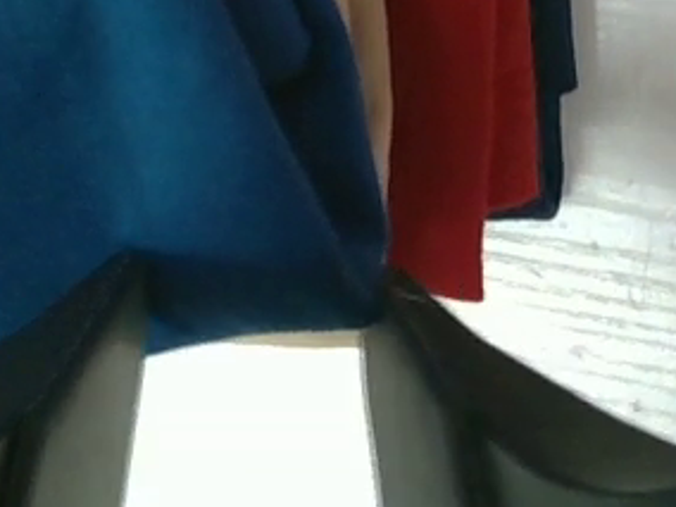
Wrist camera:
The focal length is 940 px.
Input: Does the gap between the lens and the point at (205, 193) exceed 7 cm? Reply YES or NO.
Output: YES.
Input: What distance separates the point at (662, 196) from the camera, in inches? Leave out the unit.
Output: 7.3
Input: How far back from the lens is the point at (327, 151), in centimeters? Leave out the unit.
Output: 13.6
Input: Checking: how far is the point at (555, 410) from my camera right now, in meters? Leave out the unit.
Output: 0.089
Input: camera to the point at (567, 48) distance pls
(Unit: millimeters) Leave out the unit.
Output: 175
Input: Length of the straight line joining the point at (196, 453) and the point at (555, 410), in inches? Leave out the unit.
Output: 7.4
